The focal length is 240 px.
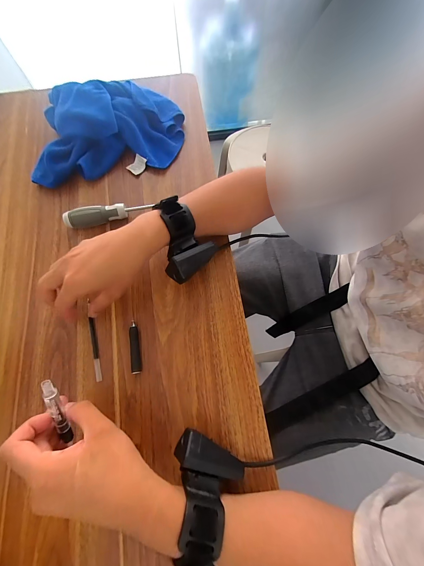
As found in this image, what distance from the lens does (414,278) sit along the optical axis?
271 mm

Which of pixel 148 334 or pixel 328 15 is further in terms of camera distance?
pixel 328 15

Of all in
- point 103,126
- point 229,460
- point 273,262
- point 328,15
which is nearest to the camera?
point 229,460

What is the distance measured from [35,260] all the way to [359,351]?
0.542 m

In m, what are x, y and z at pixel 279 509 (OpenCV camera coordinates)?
(0.065, 0.218, 0.234)

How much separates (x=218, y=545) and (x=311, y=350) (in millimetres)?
343

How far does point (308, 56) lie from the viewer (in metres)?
1.088

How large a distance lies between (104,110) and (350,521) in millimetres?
605

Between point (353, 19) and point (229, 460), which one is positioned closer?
point (229, 460)

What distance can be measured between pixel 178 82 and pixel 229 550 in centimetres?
65.2

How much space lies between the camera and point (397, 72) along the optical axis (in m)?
1.199

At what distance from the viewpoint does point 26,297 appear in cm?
33.6

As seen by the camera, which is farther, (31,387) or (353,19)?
(353,19)

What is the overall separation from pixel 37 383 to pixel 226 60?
1315 millimetres

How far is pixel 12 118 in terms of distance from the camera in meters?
0.453

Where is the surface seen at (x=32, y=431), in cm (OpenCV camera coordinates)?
(-16.1, 13.3, 21.7)

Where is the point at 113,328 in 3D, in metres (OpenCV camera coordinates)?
(-0.131, 0.060, 0.323)

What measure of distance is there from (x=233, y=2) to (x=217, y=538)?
4.857 ft

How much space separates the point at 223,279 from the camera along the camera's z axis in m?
0.345

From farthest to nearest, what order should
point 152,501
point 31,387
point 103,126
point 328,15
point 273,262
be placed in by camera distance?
1. point 328,15
2. point 273,262
3. point 103,126
4. point 31,387
5. point 152,501

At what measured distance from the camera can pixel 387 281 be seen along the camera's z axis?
0.313 meters

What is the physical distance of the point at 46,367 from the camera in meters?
0.311

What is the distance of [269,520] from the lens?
0.728 feet
